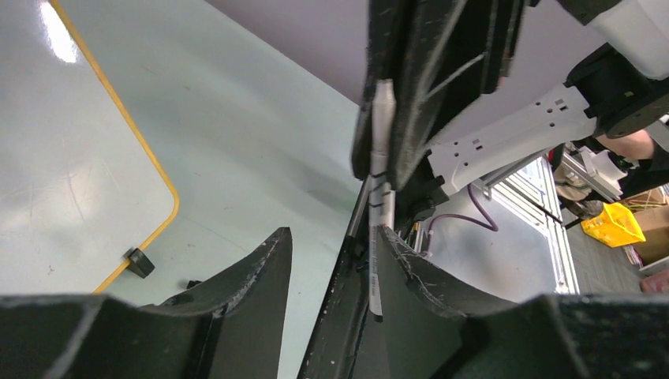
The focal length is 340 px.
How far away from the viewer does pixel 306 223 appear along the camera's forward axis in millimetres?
511

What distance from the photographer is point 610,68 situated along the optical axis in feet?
1.262

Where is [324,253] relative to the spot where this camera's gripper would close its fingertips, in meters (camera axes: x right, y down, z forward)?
(-0.017, 0.075, 0.350)

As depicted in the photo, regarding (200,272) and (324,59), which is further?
(324,59)

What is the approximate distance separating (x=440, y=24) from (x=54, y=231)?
334 mm

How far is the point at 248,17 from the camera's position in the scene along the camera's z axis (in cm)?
71.1

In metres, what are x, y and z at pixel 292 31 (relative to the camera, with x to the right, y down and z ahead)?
(-0.094, -0.333, 0.713)

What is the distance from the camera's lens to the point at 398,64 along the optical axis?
0.431 ft

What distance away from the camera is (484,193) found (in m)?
0.799

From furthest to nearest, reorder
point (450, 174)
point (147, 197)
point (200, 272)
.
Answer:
point (450, 174)
point (200, 272)
point (147, 197)

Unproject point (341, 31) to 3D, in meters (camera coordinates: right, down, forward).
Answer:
(0.010, -0.322, 0.689)

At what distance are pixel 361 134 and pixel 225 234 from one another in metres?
0.350

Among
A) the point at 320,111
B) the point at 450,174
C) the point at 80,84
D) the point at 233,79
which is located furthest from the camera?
the point at 320,111

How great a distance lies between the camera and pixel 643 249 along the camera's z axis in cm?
313.5

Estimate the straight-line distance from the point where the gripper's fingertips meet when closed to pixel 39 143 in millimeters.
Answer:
273

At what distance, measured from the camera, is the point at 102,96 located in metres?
0.310

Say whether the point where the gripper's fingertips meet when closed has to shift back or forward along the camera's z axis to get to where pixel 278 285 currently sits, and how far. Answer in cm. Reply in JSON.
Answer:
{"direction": "back", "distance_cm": 4.4}

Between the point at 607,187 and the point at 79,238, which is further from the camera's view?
the point at 607,187

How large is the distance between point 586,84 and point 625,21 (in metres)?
0.156

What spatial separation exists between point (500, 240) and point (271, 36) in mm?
665

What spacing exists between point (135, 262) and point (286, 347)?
0.639ft

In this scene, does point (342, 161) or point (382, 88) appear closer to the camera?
point (382, 88)

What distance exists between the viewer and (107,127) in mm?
317

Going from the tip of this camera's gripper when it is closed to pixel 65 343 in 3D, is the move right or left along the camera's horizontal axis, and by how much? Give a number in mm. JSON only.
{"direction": "left", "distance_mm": 24}

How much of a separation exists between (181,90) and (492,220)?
654 millimetres

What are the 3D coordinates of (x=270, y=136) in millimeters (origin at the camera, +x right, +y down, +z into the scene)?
(-110, -90, 568)

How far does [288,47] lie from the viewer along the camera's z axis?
737 mm
